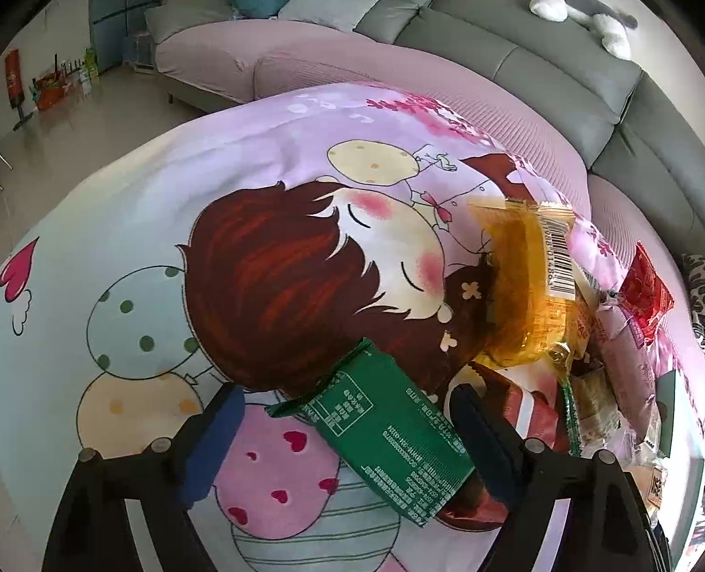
Depth reading at the flat green foil packet? (in centimeters) Leave out the unit. If something is missing from the image, reply skip.
9.2
